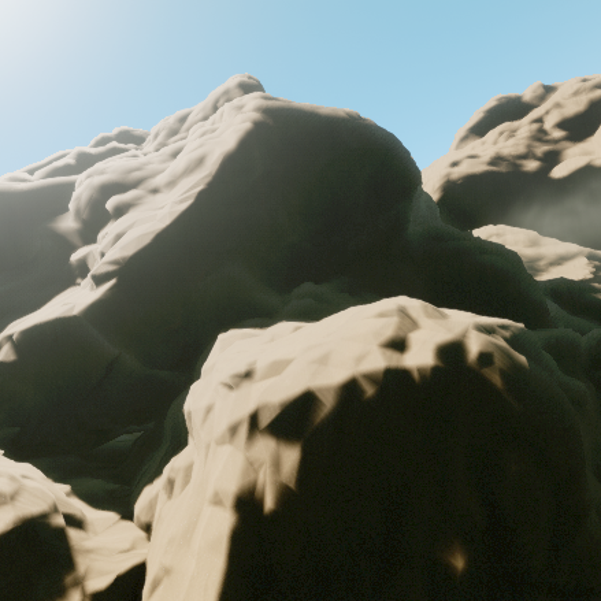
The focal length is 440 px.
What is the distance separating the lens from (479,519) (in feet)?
22.5

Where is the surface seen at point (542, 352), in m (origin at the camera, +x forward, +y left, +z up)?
(12.60, -7.12, -1.54)

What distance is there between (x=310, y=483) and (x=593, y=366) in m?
16.4

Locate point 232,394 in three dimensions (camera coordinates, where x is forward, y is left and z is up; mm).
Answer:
(9761, 1517, -2120)

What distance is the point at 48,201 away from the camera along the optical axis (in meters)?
28.6

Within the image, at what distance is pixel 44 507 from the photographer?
8381mm

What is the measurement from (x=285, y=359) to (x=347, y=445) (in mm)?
2739

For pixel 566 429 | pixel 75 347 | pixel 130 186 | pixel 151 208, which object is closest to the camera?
pixel 566 429

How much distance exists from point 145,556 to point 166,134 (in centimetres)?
3448

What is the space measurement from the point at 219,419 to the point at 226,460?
121cm

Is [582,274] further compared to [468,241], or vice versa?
[582,274]

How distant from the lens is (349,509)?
7453mm

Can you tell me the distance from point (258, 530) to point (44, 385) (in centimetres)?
1092

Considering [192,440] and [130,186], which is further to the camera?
[130,186]

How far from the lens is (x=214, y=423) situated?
31.8 ft

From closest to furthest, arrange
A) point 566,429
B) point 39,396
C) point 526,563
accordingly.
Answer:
point 526,563 < point 566,429 < point 39,396

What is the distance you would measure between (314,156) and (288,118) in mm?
3319

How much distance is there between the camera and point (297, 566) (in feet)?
23.0

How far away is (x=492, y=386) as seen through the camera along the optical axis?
8.55 meters

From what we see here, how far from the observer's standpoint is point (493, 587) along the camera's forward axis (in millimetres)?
6403

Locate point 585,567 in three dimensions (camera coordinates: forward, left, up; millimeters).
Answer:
(7117, -4831, -4528)

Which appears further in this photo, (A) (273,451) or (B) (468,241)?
(B) (468,241)

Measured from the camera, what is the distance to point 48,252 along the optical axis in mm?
24725
